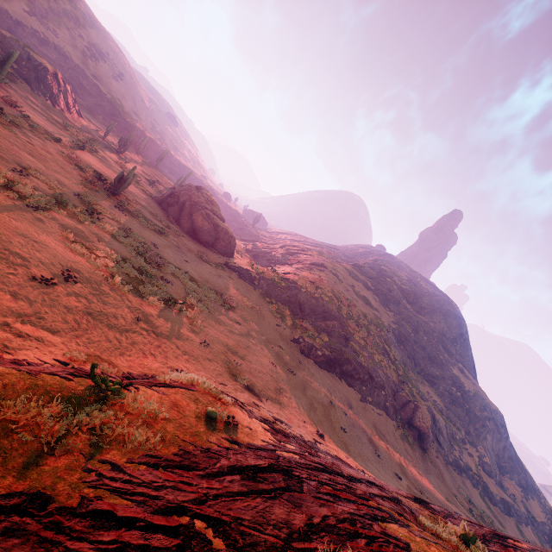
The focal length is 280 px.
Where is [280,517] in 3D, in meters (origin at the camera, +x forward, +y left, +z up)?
(3.30, -0.06, -2.88)

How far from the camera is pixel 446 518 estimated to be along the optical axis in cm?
685

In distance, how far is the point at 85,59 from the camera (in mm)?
57031

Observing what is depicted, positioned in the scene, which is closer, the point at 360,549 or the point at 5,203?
the point at 360,549

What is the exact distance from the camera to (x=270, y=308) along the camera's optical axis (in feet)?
87.6

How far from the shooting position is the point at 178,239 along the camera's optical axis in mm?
26438

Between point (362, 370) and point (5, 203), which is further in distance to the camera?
point (362, 370)

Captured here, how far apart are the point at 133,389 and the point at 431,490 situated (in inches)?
1043

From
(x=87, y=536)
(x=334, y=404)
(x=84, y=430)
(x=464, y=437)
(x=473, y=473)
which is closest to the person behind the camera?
(x=87, y=536)

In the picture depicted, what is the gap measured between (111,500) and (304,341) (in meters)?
23.8

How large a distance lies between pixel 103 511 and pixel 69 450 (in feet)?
3.78

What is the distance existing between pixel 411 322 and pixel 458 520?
166 ft

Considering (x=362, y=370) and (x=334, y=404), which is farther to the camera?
(x=362, y=370)

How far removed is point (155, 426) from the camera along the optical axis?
485cm

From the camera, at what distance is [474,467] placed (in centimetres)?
3512

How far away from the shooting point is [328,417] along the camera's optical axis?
722 inches

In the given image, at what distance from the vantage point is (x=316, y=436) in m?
14.3

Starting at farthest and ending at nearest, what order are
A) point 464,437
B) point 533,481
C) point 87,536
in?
point 533,481 → point 464,437 → point 87,536

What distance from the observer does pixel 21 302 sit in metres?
8.12

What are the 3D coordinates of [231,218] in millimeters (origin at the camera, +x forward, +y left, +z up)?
(72438, 11658, 15053)

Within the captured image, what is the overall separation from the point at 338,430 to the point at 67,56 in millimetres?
75529

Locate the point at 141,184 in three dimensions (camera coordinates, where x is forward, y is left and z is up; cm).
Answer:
(3428, 1666, 1141)

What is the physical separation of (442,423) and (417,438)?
919cm
